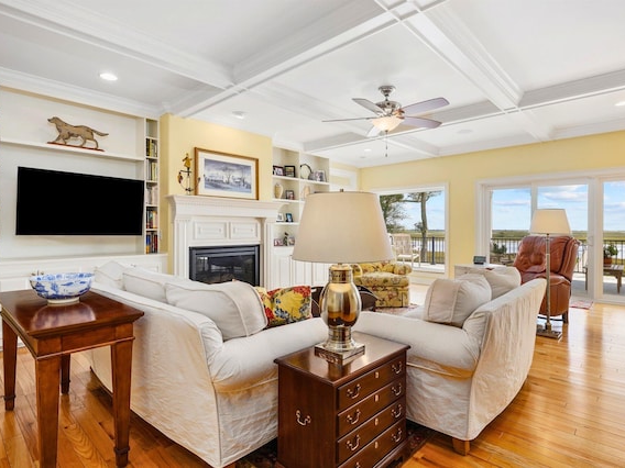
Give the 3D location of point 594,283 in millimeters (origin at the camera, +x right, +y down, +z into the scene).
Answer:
(4263, 754, 5416)

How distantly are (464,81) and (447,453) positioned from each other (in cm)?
343

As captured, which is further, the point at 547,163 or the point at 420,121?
the point at 547,163

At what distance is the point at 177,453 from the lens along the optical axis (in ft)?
6.24

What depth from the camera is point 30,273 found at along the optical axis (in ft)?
11.6

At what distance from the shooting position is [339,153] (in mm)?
7025

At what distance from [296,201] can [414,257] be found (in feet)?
9.77

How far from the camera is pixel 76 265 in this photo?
12.6ft

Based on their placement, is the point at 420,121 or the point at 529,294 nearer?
the point at 529,294

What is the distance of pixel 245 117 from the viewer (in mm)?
4938

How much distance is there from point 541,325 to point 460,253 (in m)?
2.68

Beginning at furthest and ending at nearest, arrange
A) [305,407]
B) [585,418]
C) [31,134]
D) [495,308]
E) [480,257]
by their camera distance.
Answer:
[480,257], [31,134], [585,418], [495,308], [305,407]

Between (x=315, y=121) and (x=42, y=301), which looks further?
(x=315, y=121)

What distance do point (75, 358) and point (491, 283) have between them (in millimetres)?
3515

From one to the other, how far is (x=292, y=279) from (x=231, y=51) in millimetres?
3726

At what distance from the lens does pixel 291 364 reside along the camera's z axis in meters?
1.59

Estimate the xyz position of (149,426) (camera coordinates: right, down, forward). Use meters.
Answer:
(-0.96, 1.13, 2.17)

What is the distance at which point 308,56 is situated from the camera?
299cm

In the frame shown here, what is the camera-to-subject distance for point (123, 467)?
179 centimetres

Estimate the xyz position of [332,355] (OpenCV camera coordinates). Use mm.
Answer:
(91, 539, 1618)

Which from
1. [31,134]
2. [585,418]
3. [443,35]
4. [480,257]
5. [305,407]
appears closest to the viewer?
[305,407]

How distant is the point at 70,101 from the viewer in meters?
4.03

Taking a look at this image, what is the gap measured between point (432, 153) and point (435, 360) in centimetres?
563
